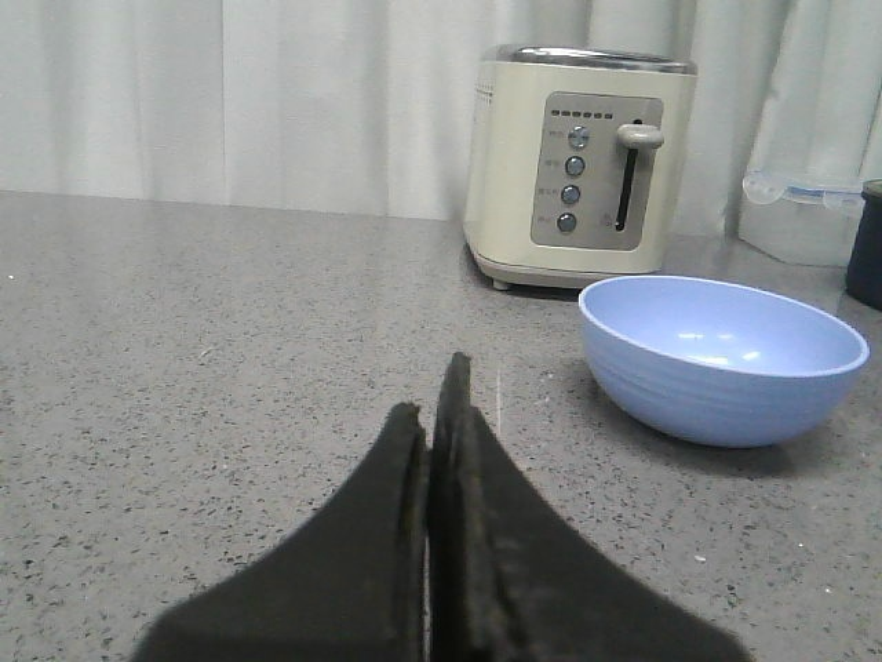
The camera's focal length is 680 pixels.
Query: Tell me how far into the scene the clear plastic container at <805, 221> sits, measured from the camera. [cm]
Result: That's 66.4 centimeters.
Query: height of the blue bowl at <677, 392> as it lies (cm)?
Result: I'd say 5.6 centimeters.
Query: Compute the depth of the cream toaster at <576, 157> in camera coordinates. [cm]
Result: Looks like 47.8 centimeters.
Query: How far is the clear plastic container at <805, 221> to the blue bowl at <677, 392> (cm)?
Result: I get 46.1 centimeters.
